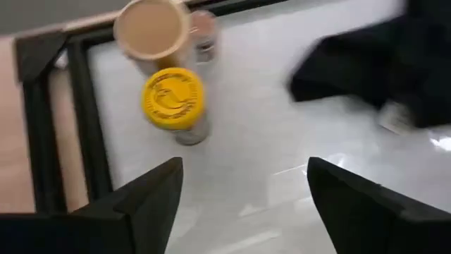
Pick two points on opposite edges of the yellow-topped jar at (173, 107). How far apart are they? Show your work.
Actual size ≈ 4.6 cm
Opposite edges: (143, 111), (204, 103)
Size in pixels = √((204 - 143)² + (111 - 103)²) = 62 px
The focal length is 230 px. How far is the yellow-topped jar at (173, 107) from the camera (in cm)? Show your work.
Depth = focal length · actual size / size in pixels = 230 · 4.6 / 62 = 17.1 cm
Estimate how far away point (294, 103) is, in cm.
29.3
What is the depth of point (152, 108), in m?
0.170
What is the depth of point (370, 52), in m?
0.279
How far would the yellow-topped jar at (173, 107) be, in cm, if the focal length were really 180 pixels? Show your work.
Depth = focal length · actual size / size in pixels = 180 · 4.6 / 62 = 13.4 cm
